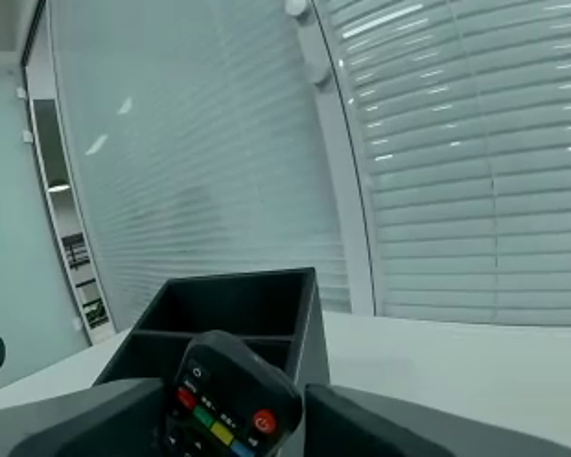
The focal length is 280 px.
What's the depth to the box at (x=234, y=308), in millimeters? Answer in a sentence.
The depth is 205 millimetres.
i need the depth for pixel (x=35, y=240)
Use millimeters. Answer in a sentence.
It's 1491 millimetres away.
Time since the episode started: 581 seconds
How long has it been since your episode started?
581 seconds
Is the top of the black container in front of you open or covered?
Open
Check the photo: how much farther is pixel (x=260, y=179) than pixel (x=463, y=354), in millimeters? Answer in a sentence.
My estimate is 199 millimetres.
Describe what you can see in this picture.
A black remote control with coloured buttons is between my dark gripper fingers, in front of a black compartmented box on a white surface, with glass panels and blinds behind.
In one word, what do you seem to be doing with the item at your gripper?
Storing
